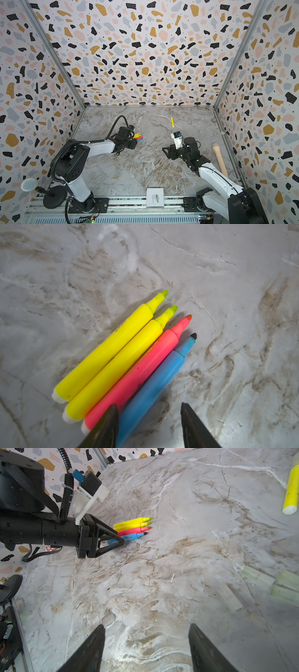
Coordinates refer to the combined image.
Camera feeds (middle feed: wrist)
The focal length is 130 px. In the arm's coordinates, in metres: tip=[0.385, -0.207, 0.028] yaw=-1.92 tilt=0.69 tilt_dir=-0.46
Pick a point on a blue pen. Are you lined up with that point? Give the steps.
Blue pen: at (159, 375)
Spot straight below the gripper: (149, 411)
Gap right in the image ≈ 0.008 m
Gap up in the image ≈ 0.024 m
Image right, in the arm's axes = (cos(yaw), sin(yaw)) = (cos(-1.92), sin(-1.92)) = (-0.342, -0.940)
Image up, in the arm's axes = (-sin(yaw), cos(yaw)) = (0.940, -0.342)
Move = gap right × image right + gap up × image up = 0.008 × (-0.342, -0.940) + 0.024 × (0.940, -0.342) = (0.020, -0.016) m
Goal = tip + move = (0.385, -0.207) + (0.020, -0.016) = (0.405, -0.223) m
Distance to move = √(0.020² + (-0.016)²) = 0.026 m
Lined up (within 0.02 m)? 0.026 ≥ 0.02, so no
